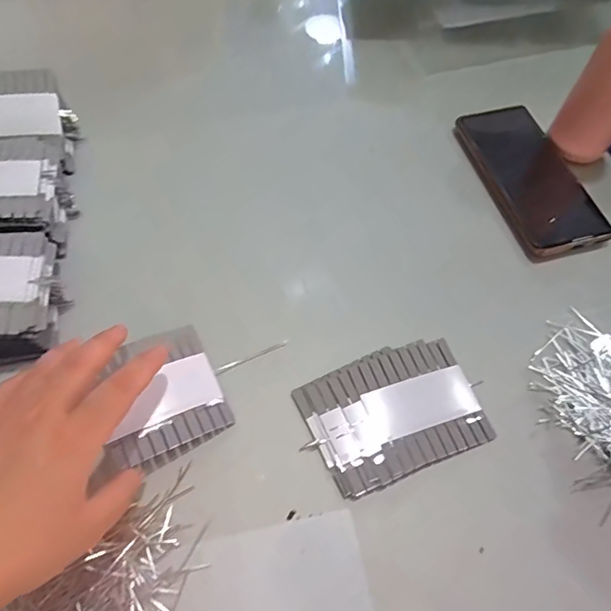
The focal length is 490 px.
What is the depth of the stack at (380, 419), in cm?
33.6
